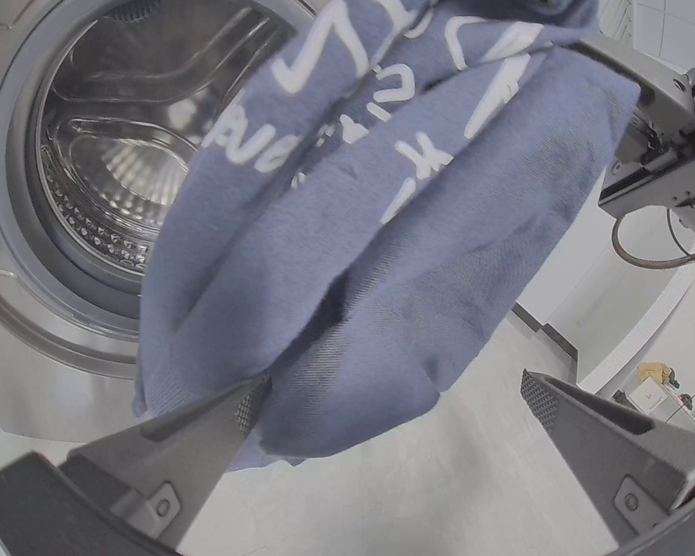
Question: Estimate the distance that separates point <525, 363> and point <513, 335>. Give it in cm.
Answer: 31.0 cm.

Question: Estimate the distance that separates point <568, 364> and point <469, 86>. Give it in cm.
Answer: 251.1 cm.

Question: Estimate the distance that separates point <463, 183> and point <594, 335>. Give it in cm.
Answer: 255.7 cm.

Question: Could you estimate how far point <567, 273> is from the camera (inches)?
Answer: 70.2 in.

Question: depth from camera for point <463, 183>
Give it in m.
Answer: 0.066 m.

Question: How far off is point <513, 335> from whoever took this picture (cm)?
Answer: 162.2 cm.

